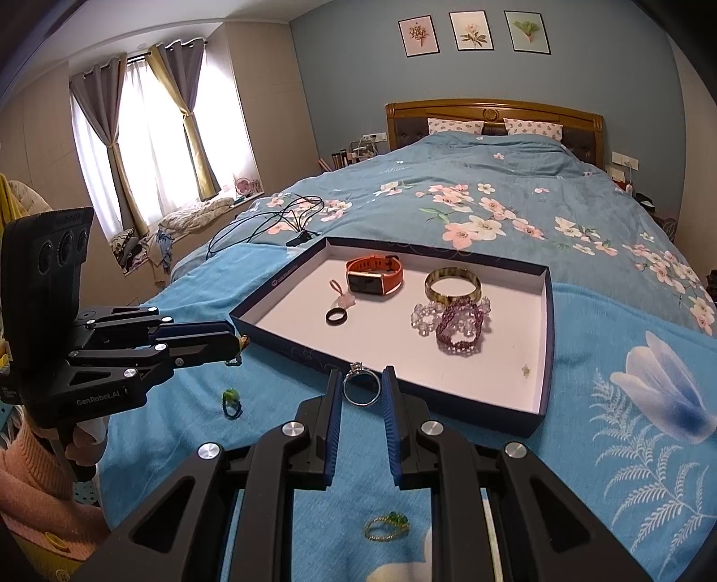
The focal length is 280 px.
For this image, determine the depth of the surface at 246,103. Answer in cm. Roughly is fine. Approx. 178 cm
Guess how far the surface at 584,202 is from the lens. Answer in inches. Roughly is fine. Approx. 28 in
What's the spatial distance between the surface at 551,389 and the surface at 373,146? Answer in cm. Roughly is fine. Approx. 265 cm
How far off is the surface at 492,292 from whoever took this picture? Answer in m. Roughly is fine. Approx. 0.27 m
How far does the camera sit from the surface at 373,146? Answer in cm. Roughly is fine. Approx. 227 cm
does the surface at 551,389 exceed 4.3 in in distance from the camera Yes
